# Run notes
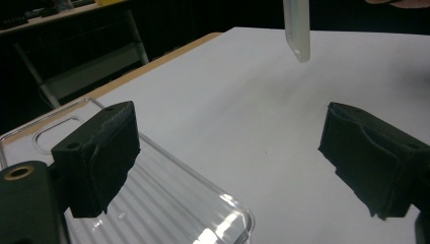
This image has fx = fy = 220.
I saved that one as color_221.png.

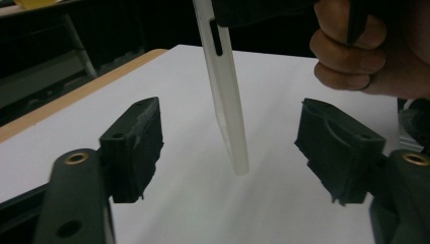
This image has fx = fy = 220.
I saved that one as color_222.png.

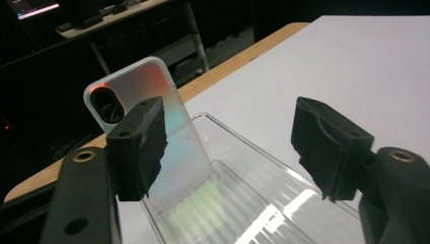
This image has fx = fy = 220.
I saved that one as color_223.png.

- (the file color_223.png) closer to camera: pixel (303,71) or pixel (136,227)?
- Pixel (136,227).
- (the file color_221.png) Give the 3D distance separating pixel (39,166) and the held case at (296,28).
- 24.6 centimeters.
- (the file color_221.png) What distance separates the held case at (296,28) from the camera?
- 23.2 centimeters.
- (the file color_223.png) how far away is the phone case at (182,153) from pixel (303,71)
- 28.6 centimeters.
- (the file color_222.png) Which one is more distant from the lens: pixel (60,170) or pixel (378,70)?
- Pixel (378,70).
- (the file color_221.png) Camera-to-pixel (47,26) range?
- 90.4 centimeters.
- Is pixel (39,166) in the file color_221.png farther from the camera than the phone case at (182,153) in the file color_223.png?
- Nope.
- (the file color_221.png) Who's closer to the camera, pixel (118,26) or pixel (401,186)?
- Pixel (401,186).
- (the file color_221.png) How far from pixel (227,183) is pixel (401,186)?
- 17.2 centimeters.
